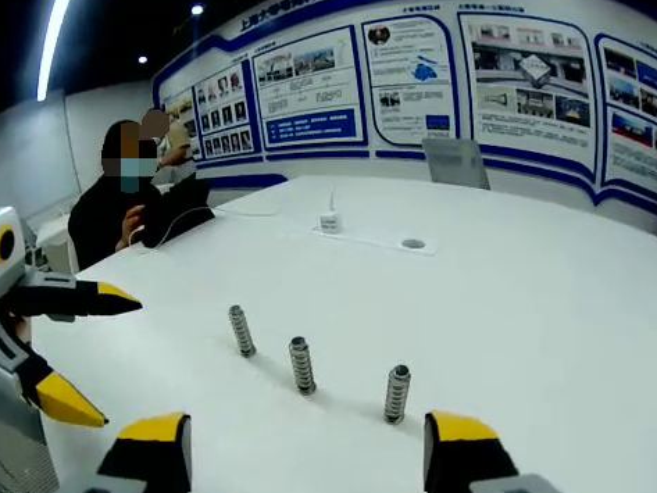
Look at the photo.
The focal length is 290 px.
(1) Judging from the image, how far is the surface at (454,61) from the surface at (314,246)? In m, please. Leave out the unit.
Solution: 1.966
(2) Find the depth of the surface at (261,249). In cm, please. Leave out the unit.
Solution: 55.2
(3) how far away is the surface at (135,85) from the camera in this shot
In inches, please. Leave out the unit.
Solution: 138.6
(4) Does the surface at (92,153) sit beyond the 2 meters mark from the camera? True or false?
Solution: true
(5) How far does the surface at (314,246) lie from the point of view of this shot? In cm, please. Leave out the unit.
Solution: 54.0
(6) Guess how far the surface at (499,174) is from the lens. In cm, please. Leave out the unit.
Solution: 182.5
